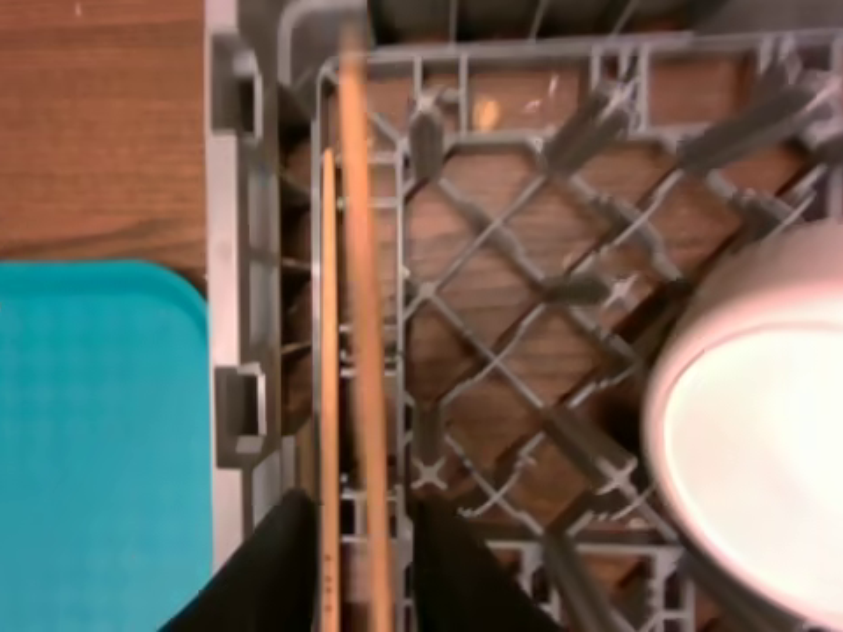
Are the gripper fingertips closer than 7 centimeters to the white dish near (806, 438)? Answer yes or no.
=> No.
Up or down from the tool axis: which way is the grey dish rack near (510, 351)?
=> Down.
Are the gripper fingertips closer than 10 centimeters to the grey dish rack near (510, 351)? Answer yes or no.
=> No.
